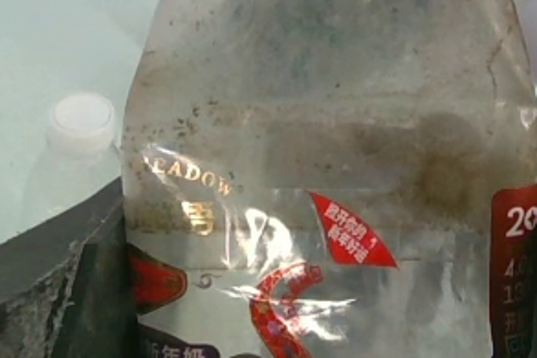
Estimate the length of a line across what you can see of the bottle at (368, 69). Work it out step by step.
Real size ≈ 5.8 cm
Edge pixels: (138, 69), (528, 69)
Apparent size = 528 - 138 = 390 px
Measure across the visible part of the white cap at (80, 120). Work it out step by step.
Real size ≈ 3.3 cm
Edge pixels: (80, 92), (80, 156)
Apparent size = 156 - 92 = 64 px
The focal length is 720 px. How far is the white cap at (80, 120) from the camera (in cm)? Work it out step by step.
Depth = focal length × real size / apparent size = 720 × 3.3 / 64 = 37.1 cm
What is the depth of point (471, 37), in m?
0.103
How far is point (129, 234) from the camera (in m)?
0.104
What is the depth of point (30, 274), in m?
0.083
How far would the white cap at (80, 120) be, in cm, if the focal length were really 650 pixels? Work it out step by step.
Depth = focal length × real size / apparent size = 650 × 3.3 / 64 = 33.5 cm
